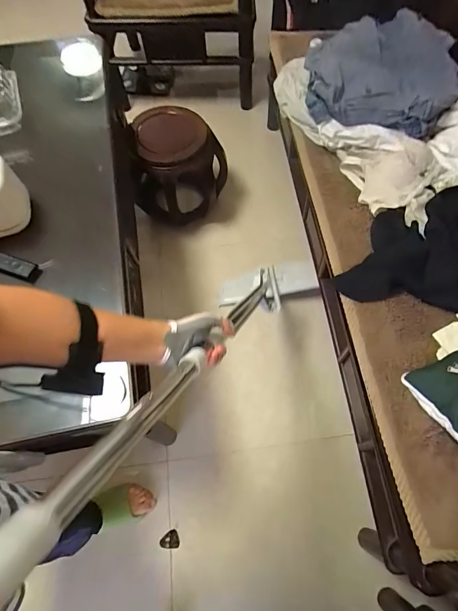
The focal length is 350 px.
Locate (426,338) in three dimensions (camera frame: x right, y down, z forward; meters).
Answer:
(0.486, 0.083, 0.812)

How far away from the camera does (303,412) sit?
117.6 cm

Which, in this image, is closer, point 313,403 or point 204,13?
point 313,403

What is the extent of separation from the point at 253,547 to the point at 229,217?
4.096 ft

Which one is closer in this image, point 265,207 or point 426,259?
point 426,259

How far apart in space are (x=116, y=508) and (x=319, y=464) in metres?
0.640

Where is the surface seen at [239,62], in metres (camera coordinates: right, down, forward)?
(0.057, -1.082, 1.637)

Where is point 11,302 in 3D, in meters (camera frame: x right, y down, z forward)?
(-0.216, -0.001, 0.365)

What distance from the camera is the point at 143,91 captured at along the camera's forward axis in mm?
2153

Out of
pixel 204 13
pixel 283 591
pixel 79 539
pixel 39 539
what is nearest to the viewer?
pixel 39 539

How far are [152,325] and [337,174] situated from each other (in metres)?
0.859

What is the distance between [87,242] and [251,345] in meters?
0.647

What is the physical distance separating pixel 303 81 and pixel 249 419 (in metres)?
1.139

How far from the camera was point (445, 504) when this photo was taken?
64.8 cm

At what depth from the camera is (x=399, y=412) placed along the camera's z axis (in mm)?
739

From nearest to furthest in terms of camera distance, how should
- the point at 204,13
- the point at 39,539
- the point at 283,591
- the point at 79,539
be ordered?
the point at 39,539 → the point at 79,539 → the point at 283,591 → the point at 204,13

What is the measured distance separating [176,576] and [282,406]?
1.973 feet

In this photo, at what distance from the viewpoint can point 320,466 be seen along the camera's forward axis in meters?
1.095

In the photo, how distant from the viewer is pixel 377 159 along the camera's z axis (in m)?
1.027

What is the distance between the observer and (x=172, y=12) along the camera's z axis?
1507mm

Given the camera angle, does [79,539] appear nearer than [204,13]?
Yes

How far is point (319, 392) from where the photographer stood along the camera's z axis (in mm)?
1210

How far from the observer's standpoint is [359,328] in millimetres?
833
